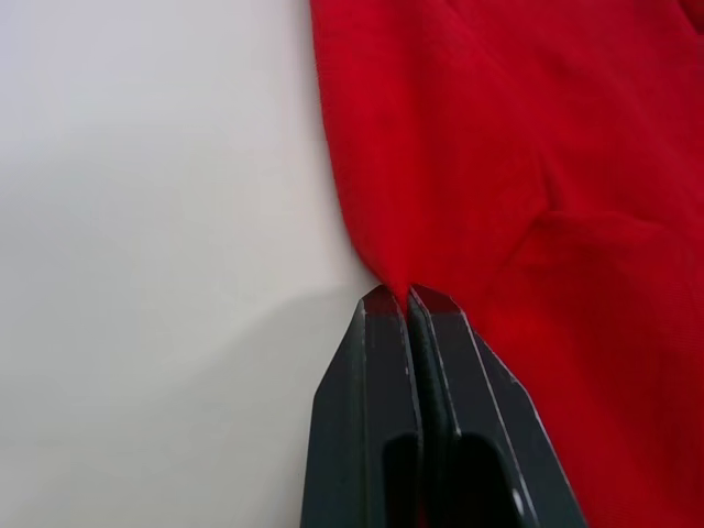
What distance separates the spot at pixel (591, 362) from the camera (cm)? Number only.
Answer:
9.7
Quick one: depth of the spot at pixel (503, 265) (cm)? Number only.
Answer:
10.3
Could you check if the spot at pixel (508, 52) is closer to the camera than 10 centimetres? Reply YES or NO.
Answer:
NO.
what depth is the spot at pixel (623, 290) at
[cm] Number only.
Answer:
10.0
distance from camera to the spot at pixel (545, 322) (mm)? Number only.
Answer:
100
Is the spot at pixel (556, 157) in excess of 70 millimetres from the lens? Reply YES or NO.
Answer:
YES.
